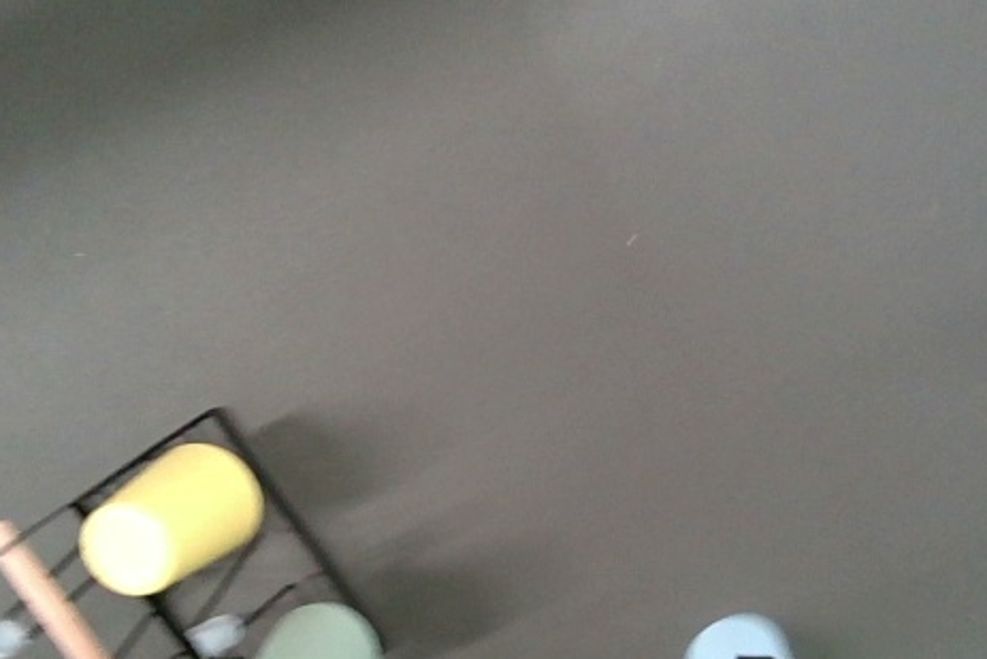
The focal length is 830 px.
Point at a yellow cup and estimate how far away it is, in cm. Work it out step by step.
Pixel: (190, 508)
Opposite edges: (87, 567), (251, 471)
Size in the image = sqrt((251 - 87)**2 + (567 - 471)**2) = 190 px
Real size ~ 10.9 cm
Distance = focal length * real size / size in the image = 830 * 10.9 / 190 = 47.6 cm
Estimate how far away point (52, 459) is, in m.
0.61
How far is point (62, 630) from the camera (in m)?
0.45
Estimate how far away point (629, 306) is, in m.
0.59
